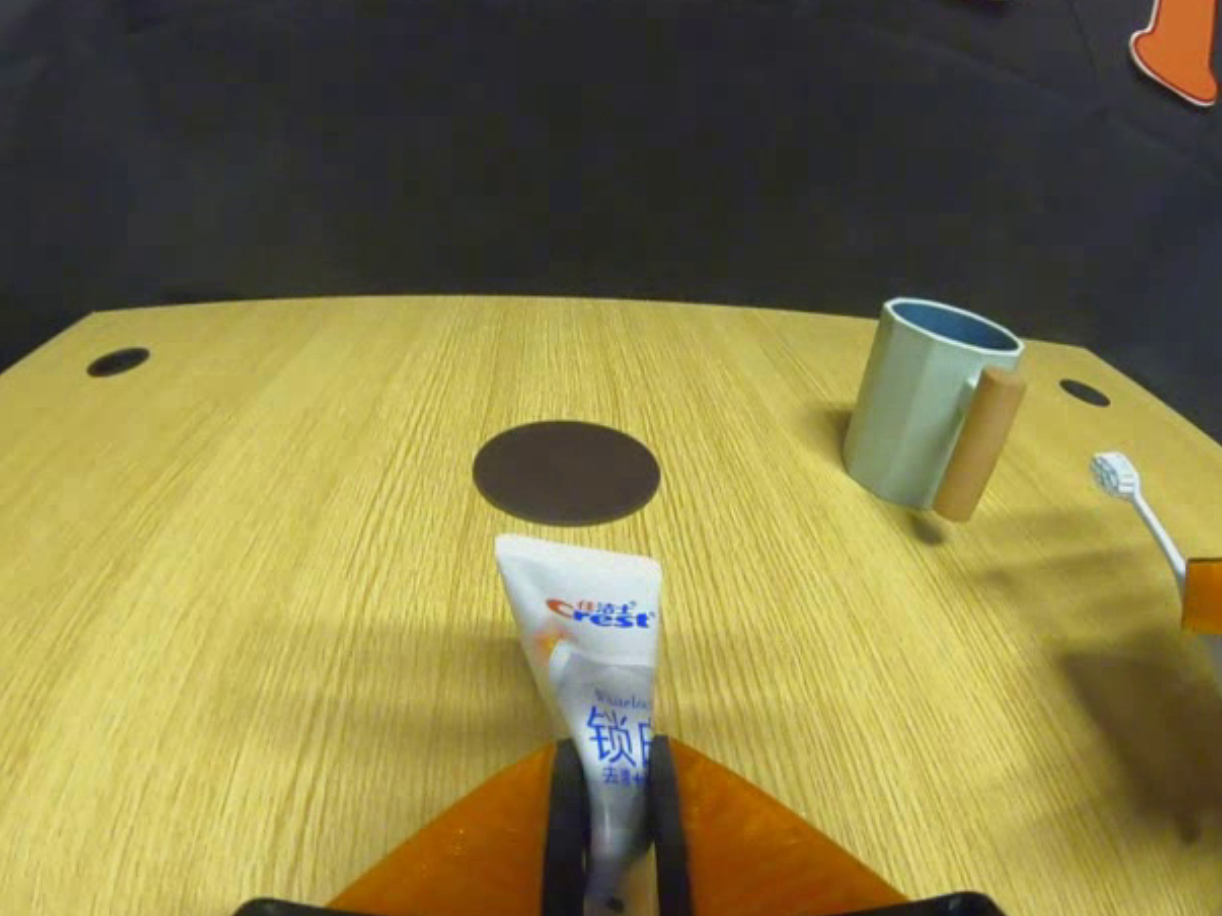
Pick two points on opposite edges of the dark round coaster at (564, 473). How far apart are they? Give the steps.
True size ~ 9.8 cm
Edges: (473, 474), (659, 474)
Apparent size = 659 - 473 = 186 px
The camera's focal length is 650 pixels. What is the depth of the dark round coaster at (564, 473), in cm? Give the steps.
Distance from the camera = focal length * true size / apparent size = 650 * 9.8 / 186 = 34.2 cm
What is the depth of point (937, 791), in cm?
18.5
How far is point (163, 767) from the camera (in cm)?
16.4
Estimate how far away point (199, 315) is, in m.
0.510
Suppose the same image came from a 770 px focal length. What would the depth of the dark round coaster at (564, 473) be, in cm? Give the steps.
Distance from the camera = focal length * true size / apparent size = 770 * 9.8 / 186 = 40.6 cm
